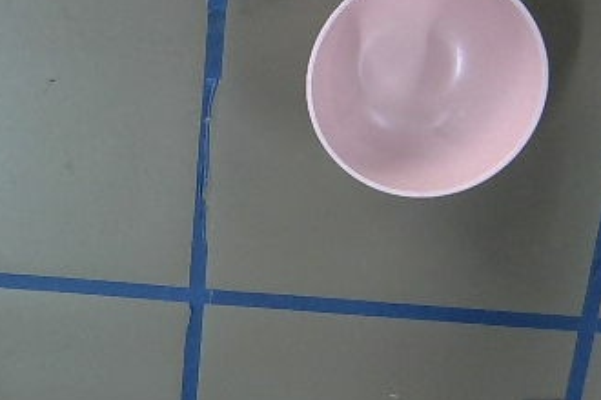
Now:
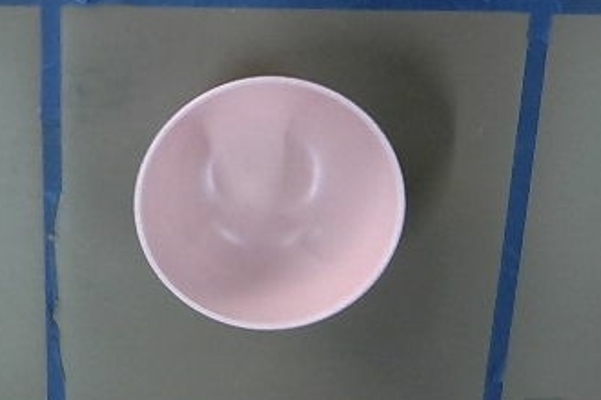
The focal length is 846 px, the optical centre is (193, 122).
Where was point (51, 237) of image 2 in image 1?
[207, 120]
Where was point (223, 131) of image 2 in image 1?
[374, 27]
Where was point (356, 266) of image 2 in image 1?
[494, 145]
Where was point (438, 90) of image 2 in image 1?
out of view
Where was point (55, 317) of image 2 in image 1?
[203, 195]
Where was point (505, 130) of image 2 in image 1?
out of view
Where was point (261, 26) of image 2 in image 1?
out of view
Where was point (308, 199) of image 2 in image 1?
[445, 92]
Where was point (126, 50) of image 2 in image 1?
out of view
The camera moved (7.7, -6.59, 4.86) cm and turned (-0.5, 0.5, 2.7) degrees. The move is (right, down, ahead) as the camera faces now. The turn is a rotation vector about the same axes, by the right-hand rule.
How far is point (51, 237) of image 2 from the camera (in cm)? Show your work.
In image 1: (207, 120)
Lens distortion: small
Corrected for the turn = (207, 120) rotated by (0.5, -0.5, -2.7) degrees = (199, 112)
Parallax in x = 199 - 51 = 148 px
Pixels from centre = 199 - 193 = 6 px
Depth = (focal length · move right - pixels from centre · move ahead) / parallax = (846 · 7.7 - 6 · 4.86) / 148 = (6514.2 - 29.16) / 148 = 6485.04 / 148 = 43.8 cm
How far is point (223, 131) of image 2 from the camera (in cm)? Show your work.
In image 1: (374, 27)
Lens distortion: small
Corrected for the turn = (374, 27) rotated by (0.5, -0.5, -2.7) degrees = (362, 11)
Parallax in x = 362 - 223 = 139 px
Pixels from centre = 362 - 193 = 169 px
Depth = (focal length · move right - pixels from centre · move ahead) / parallax = (846 · 7.7 - 169 · 4.86) / 139 = (6514.2 - 821.34) / 139 = 5692.86 / 139 = 41.0 cm
